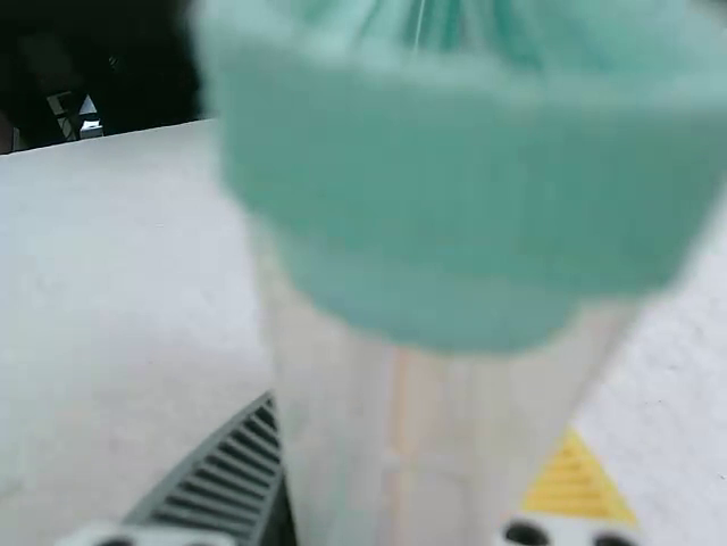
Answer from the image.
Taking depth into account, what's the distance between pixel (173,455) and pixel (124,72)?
approximately 0.458 metres
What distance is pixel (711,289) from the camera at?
approximately 0.299 metres
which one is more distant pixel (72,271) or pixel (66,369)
pixel (72,271)
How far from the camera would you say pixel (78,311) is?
approximately 0.292 metres
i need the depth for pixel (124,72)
approximately 0.543 metres
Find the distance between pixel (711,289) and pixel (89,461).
approximately 0.341 metres
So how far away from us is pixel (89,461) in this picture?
approximately 0.231 metres
